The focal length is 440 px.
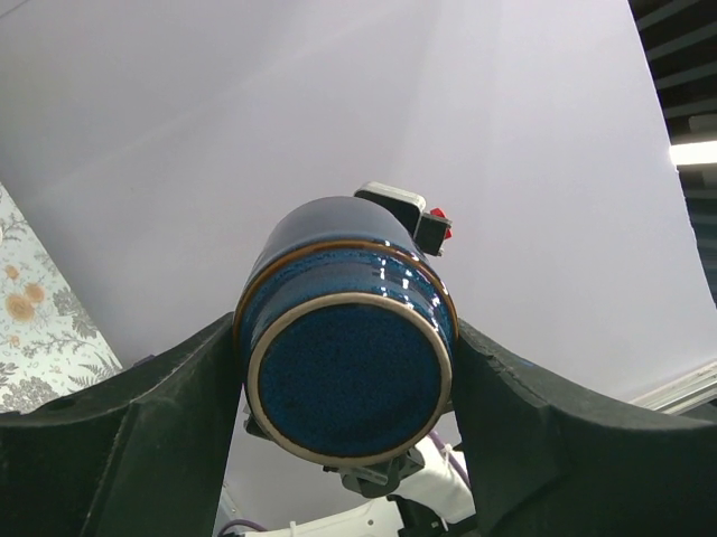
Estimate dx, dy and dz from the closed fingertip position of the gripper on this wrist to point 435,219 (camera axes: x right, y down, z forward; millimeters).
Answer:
(52, -49, 112)

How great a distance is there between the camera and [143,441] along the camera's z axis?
71 mm

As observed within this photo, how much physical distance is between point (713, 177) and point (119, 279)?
1.982 metres

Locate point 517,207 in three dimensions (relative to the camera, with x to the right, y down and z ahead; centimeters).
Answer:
(26.9, -10.5, 70.5)

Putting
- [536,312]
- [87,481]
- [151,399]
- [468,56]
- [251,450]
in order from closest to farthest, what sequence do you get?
[87,481], [151,399], [468,56], [536,312], [251,450]

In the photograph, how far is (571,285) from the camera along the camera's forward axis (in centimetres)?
73.4

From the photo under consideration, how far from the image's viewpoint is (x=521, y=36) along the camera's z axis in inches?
25.75

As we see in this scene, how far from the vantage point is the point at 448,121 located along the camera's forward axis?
0.678 metres

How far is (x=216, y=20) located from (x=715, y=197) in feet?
6.188

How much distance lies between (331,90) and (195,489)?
661 millimetres

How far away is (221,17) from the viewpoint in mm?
650

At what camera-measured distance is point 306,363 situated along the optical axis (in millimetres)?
100

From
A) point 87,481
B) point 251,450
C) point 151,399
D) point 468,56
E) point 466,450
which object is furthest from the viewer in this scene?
point 251,450

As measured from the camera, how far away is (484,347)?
0.362ft

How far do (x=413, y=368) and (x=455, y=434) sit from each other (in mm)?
761

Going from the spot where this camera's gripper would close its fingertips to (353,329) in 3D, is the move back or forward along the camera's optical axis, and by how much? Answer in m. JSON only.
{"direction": "back", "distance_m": 0.050}

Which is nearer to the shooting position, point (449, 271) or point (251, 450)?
point (449, 271)

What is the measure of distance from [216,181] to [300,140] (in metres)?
0.149

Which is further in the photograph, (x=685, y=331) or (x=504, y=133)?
(x=685, y=331)

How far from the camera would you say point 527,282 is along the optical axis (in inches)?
28.81

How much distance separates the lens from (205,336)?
0.119m

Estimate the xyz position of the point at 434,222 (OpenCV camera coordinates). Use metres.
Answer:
(0.050, -0.030, 0.261)

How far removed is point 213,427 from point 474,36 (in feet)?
2.328

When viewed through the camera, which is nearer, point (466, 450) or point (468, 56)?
point (466, 450)

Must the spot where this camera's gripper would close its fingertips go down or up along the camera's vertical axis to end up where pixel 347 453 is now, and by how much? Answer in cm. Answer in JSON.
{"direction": "down", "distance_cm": 2.7}

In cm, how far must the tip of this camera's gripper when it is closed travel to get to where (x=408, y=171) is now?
57.9

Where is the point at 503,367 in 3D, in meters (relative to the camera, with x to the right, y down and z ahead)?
(0.034, 0.021, 0.096)
